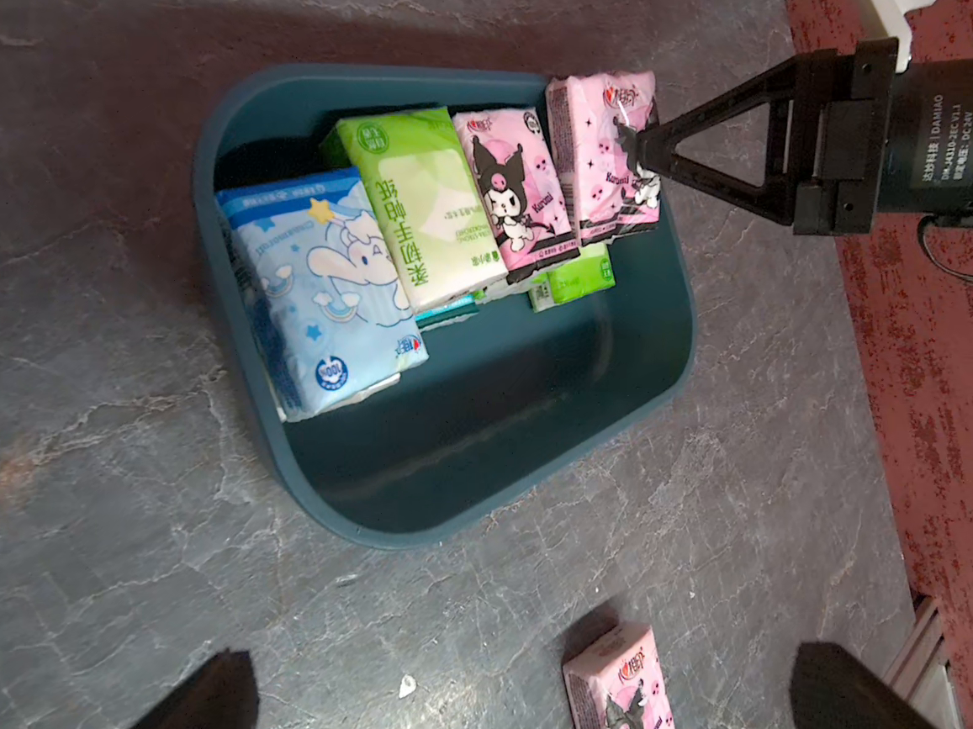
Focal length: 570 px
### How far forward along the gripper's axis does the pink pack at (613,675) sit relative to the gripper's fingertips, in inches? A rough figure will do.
5

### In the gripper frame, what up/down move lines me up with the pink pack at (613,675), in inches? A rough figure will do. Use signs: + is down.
7

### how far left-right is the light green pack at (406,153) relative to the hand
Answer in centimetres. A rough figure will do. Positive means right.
-5

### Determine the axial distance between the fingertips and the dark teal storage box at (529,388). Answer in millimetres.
218

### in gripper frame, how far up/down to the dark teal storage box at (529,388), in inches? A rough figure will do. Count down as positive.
3

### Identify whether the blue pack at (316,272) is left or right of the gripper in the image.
left

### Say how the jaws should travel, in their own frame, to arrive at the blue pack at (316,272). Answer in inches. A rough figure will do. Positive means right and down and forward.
(-3, -1, 5)

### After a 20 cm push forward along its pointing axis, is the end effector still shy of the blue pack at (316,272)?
nope

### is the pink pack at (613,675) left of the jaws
nope

